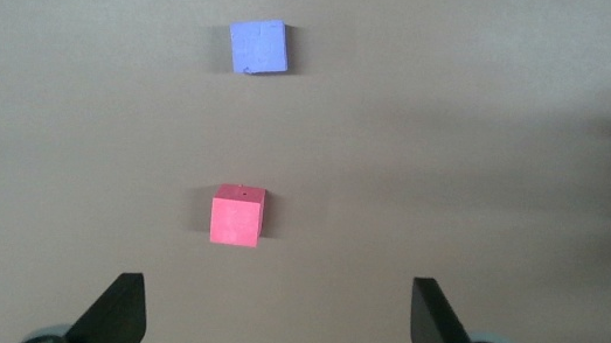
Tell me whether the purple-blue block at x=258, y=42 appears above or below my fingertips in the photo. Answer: In the photo, the purple-blue block at x=258, y=42 is above the fingertips.
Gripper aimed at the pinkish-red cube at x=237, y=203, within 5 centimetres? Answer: No.
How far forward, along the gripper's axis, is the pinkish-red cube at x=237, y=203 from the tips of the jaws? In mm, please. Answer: Close to 394 millimetres.
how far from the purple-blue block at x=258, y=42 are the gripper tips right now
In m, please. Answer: Distance is 0.404 metres.
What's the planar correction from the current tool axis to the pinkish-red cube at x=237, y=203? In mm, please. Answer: It's 77 millimetres to the left and 61 millimetres down in the gripper's frame.
